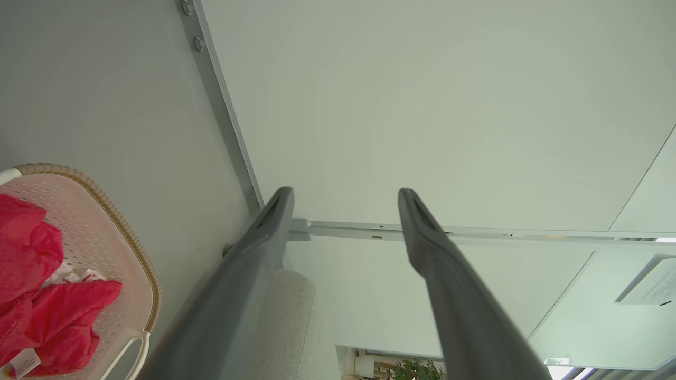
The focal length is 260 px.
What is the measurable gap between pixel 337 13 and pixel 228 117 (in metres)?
0.41

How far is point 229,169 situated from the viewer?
79.9 centimetres

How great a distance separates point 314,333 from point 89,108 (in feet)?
2.01

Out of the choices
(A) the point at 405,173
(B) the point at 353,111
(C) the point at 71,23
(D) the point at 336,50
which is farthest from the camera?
(A) the point at 405,173

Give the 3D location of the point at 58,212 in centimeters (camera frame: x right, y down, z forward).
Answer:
(-34.8, 3.6, 30.3)

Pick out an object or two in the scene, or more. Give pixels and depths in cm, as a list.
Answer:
- basket (130, 248): 33.8 cm

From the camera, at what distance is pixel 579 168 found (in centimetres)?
62.7

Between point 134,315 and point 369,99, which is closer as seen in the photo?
point 134,315

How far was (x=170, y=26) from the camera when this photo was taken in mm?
547

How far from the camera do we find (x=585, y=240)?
2.481 feet

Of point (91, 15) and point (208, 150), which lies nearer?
point (91, 15)

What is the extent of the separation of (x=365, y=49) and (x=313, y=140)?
0.26 metres

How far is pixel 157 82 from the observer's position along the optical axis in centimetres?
52.2

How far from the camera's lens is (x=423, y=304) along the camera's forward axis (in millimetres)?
1072

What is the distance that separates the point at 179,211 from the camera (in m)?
0.60

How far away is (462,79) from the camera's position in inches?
22.00

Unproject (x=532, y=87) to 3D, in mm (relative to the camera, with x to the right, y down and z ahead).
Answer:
(412, -205, 540)

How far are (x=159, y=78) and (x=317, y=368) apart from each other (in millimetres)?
710
